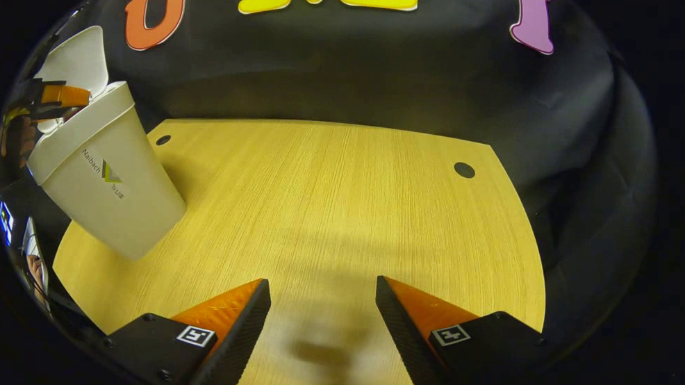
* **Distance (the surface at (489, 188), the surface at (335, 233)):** 35.6 centimeters
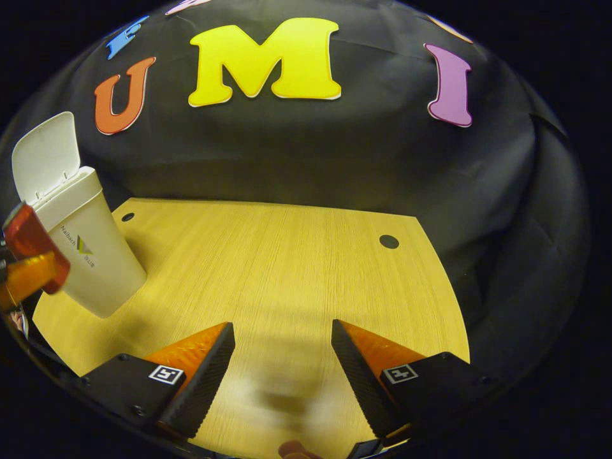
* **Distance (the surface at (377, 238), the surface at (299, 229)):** 20.1 centimeters
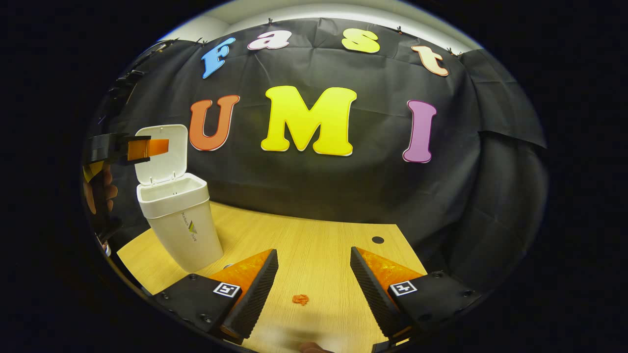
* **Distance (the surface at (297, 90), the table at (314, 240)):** 66.8 centimeters
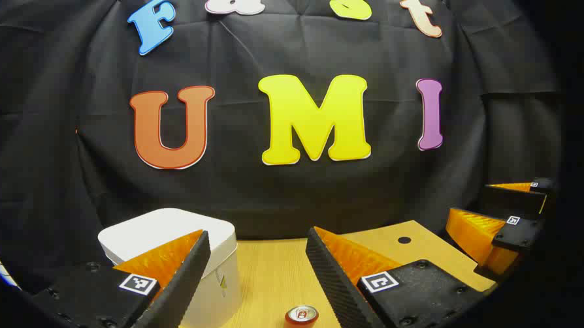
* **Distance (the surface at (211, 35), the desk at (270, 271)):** 85.6 centimeters
